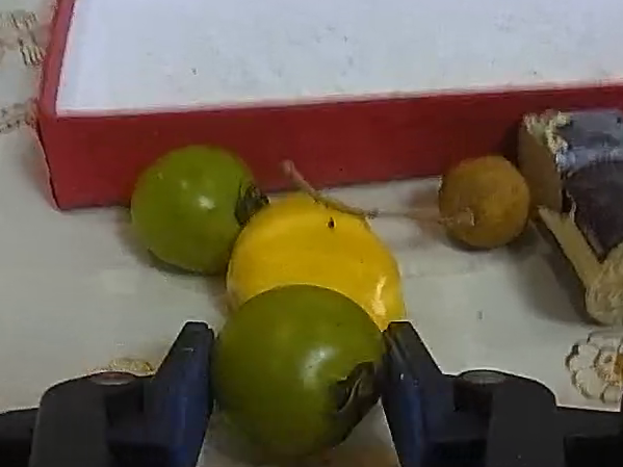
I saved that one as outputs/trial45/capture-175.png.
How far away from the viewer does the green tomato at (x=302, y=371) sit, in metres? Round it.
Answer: 0.13 m
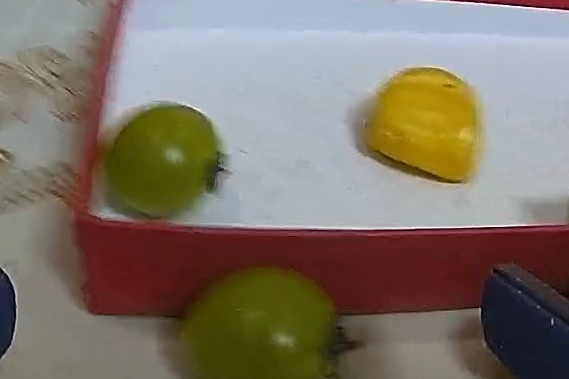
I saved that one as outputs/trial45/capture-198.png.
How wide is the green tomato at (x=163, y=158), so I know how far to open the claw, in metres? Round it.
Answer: 0.04 m
